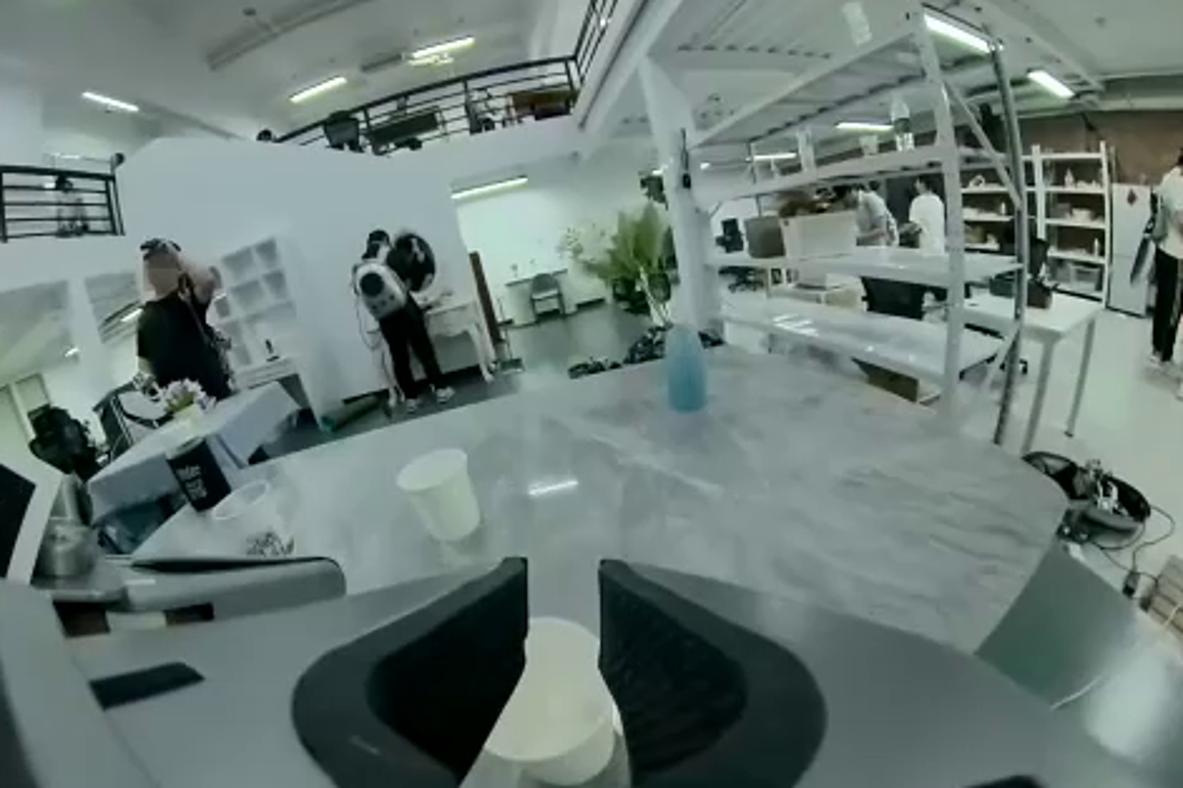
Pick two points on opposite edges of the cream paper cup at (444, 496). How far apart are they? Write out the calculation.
Actual size ~ 5.8 cm
Edge pixels: (417, 510), (471, 483)
Size in the image = sqrt((471 - 417)**2 + (510 - 483)**2) = 60 px
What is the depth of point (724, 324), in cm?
286.1
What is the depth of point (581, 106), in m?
4.077
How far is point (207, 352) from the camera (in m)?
1.488
